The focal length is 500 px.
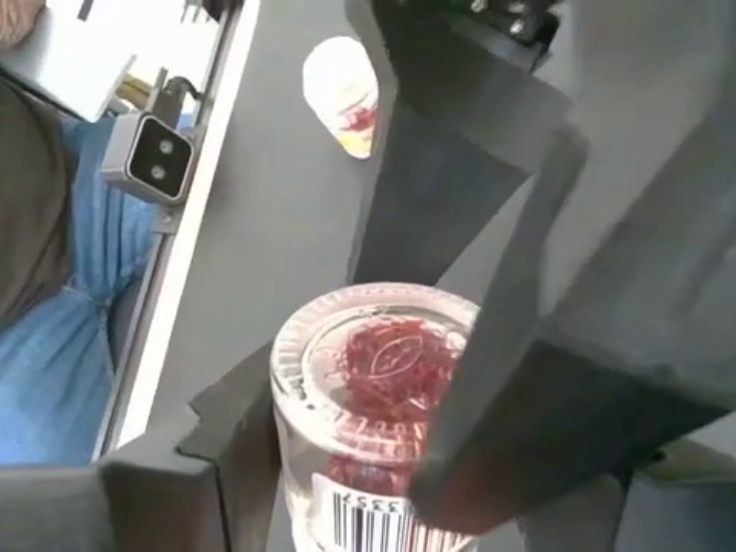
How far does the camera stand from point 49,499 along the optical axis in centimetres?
3.3

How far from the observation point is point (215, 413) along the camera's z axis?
69mm

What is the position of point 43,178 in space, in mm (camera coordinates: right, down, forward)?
(-361, -108, 529)

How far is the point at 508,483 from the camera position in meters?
0.063

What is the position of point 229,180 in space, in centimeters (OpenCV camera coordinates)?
(-9.1, -6.3, 32.1)

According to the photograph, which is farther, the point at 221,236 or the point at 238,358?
the point at 221,236

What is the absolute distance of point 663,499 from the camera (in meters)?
0.056

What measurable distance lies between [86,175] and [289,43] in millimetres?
354

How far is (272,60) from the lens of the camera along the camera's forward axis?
1.098ft

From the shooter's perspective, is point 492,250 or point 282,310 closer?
point 492,250

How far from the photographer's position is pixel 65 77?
0.484m

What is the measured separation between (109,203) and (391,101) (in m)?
0.532

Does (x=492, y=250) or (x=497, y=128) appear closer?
(x=497, y=128)

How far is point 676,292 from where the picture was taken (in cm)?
4.5

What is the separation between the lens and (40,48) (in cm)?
50.3

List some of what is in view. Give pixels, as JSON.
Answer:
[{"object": "small glass saffron jar", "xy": [377, 368]}]

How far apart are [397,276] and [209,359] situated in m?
0.206
